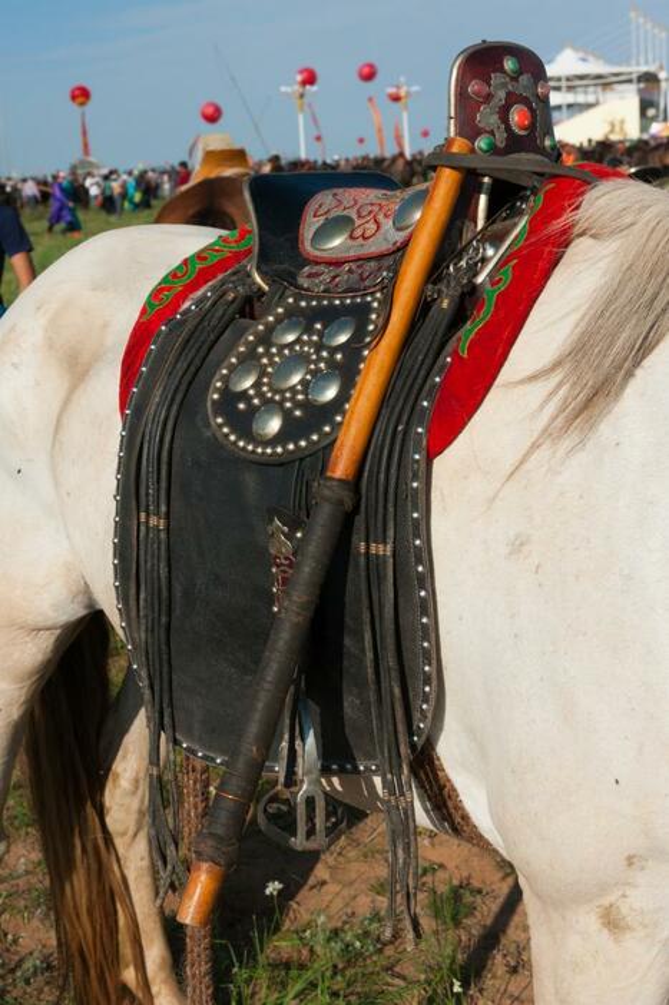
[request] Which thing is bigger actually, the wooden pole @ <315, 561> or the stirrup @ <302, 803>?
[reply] The wooden pole.
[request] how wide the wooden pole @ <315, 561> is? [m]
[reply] Roughly 0.03m.
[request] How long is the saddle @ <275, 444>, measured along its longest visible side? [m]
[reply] Roughly 1.02m.
